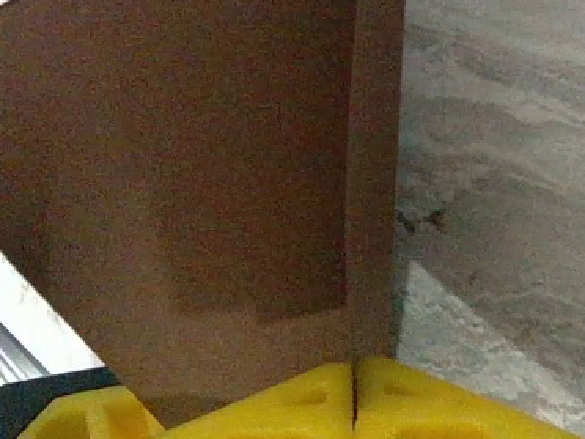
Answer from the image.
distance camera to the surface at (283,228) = 10.1 cm
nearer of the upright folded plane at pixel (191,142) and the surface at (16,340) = the upright folded plane at pixel (191,142)
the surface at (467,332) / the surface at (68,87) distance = 7.8 cm
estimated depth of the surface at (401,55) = 9.9 cm
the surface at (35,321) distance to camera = 41.4 cm
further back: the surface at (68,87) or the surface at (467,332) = the surface at (467,332)
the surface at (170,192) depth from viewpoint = 9.6 cm
